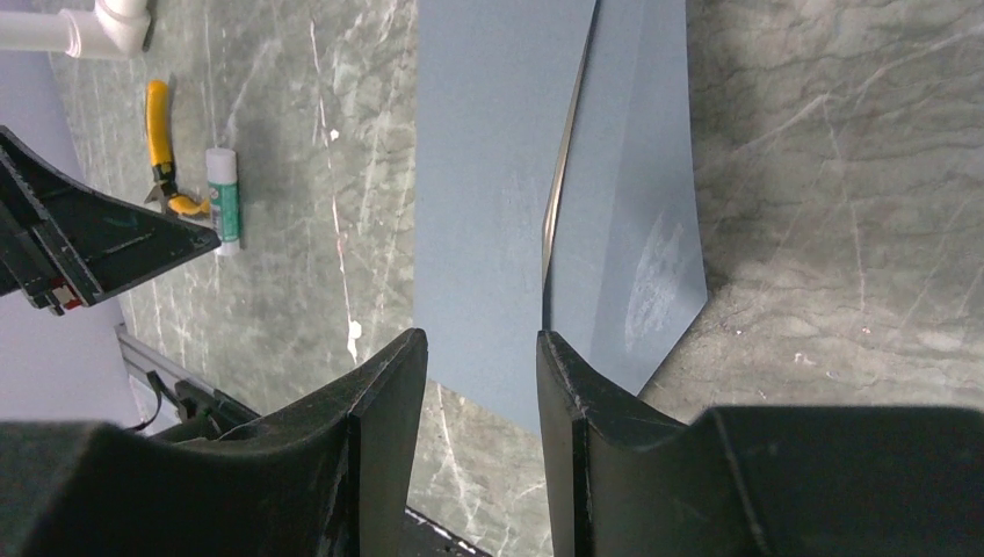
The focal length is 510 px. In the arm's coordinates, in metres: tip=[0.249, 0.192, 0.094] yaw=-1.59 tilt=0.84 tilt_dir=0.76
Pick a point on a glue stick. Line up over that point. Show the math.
Glue stick: pixel (219, 157)
Spot straight below the gripper: (612, 272)
Gap right in the image ≈ -0.309 m
Gap up in the image ≈ 0.034 m
Image right, in the arm's axes = (cos(yaw), sin(yaw)) = (cos(-1.59), sin(-1.59)) = (-0.019, -1.000)
Image up, in the arm's axes = (-sin(yaw), cos(yaw)) = (1.000, -0.019)
Move = gap right × image right + gap up × image up = -0.309 × (-0.019, -1.000) + 0.034 × (1.000, -0.019) = (0.040, 0.308) m
Target = tip + move = (0.249, 0.192) + (0.040, 0.308) = (0.289, 0.500) m
Length of the move = √(0.040² + 0.308²) = 0.311 m
Lined up before the move (within 0.02 m)? 0.311 ≥ 0.02, so no
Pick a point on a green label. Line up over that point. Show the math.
Green label: pixel (223, 194)
Spot straight below the gripper: (612, 272)
Gap right in the image ≈ -0.311 m
Gap up in the image ≈ 0.007 m
Image right, in the arm's axes = (cos(yaw), sin(yaw)) = (cos(-1.59), sin(-1.59)) = (-0.019, -1.000)
Image up, in the arm's axes = (-sin(yaw), cos(yaw)) = (1.000, -0.019)
Move = gap right × image right + gap up × image up = -0.311 × (-0.019, -1.000) + 0.007 × (1.000, -0.019) = (0.013, 0.311) m
Target = tip + move = (0.249, 0.192) + (0.013, 0.311) = (0.262, 0.503) m
Length of the move = √(0.013² + 0.311²) = 0.311 m
Lined up before the move (within 0.02 m)? 0.311 ≥ 0.02, so no
